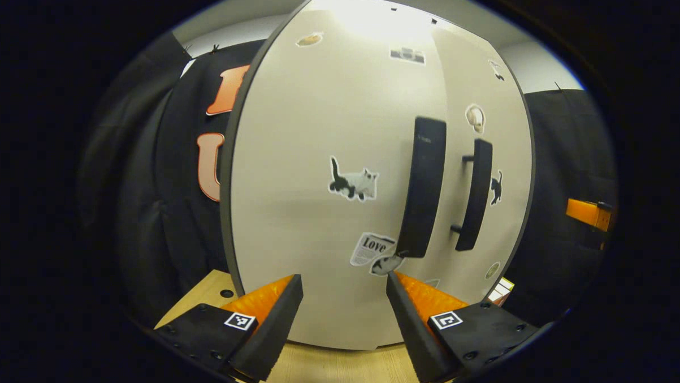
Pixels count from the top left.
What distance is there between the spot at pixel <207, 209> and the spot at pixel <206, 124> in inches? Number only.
16.3
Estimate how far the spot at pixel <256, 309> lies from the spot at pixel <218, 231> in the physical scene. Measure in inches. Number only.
30.5
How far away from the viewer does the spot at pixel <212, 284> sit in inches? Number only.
22.7
